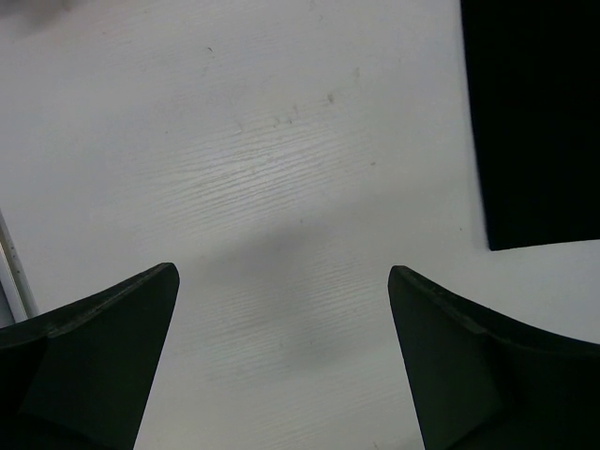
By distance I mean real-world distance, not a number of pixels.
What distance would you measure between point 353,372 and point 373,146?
0.189 meters

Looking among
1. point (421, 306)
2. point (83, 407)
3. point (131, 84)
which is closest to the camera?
point (83, 407)

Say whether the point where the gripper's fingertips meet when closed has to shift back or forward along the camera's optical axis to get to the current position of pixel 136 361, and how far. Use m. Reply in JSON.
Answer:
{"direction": "back", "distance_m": 0.035}

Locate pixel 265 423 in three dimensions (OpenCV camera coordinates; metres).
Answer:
(-0.026, 0.163, 0.308)

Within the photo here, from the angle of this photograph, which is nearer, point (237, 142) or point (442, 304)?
point (442, 304)

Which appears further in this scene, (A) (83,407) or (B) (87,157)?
(B) (87,157)

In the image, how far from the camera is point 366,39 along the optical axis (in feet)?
0.958

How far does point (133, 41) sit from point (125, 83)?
33mm

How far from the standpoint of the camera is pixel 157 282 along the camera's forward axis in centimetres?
13.0

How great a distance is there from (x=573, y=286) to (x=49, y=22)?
1.578 ft

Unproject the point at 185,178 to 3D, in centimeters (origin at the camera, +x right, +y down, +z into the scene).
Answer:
(-8.9, -4.2, 29.2)

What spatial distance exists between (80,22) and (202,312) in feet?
0.808

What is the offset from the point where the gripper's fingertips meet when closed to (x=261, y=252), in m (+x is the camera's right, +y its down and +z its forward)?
(-0.023, 0.001, 0.149)

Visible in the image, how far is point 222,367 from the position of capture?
30.3 cm

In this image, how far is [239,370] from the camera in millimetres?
304

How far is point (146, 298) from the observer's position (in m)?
0.122

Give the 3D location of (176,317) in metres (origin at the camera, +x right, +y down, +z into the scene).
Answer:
(-0.098, 0.071, 0.299)

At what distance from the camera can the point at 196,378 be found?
30.3 cm

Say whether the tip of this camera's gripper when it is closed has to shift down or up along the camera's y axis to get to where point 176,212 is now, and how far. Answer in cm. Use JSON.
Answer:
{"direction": "up", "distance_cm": 3.2}

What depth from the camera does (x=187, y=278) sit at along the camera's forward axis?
0.975 feet

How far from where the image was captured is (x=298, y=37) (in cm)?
28.9

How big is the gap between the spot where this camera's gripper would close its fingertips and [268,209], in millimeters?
152

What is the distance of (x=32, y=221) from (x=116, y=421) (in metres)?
0.253

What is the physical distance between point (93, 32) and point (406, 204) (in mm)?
283

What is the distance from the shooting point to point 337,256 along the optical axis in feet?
0.992

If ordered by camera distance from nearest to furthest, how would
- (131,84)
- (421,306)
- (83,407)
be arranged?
1. (83,407)
2. (421,306)
3. (131,84)

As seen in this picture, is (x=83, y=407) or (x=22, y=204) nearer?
(x=83, y=407)
